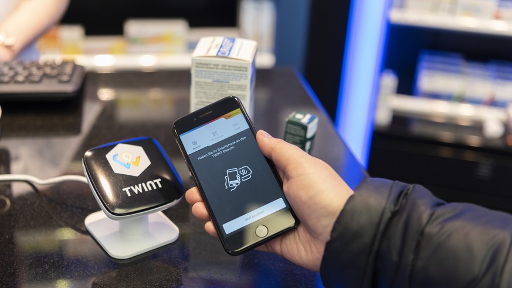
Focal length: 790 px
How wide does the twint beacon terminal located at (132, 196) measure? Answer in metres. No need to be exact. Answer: 0.09 metres
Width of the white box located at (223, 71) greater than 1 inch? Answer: Yep
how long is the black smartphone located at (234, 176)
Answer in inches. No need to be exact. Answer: 6 inches
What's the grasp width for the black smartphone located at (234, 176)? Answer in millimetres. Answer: 77 millimetres
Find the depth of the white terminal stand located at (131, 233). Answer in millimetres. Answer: 787 millimetres
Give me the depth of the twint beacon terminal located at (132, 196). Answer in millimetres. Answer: 761 millimetres
